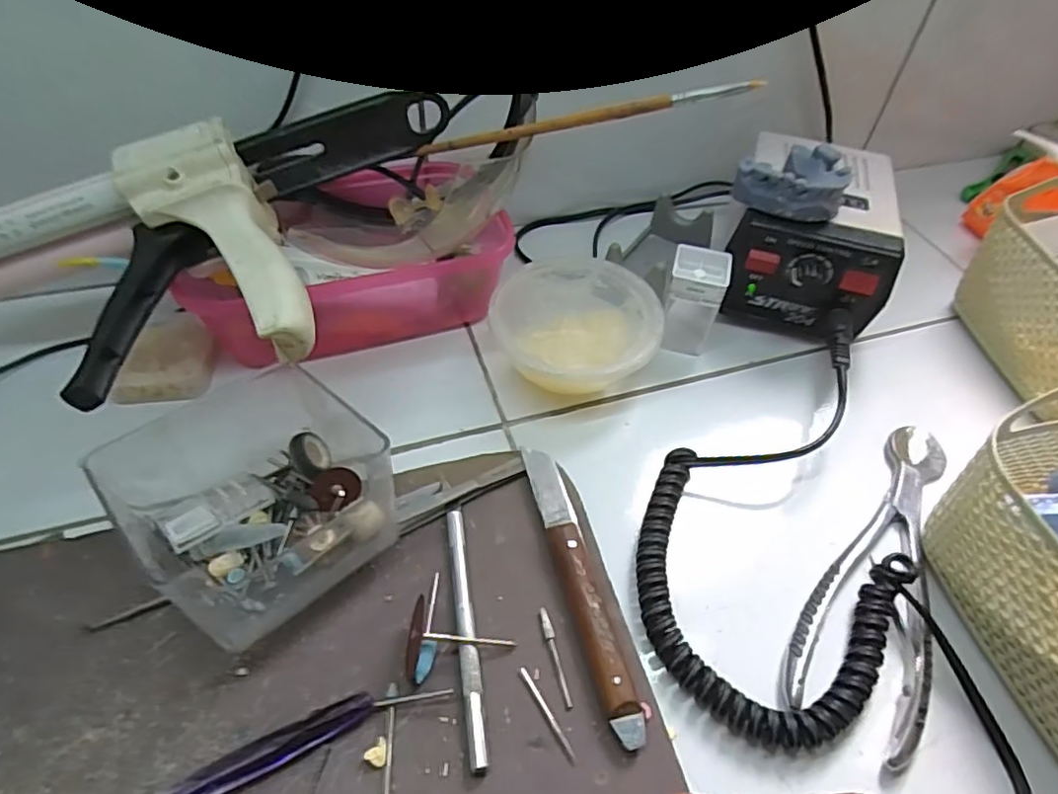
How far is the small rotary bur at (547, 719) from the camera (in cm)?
26.1
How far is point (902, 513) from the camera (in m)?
0.312
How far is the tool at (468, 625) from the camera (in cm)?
28.0
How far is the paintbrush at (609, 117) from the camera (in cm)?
32.1
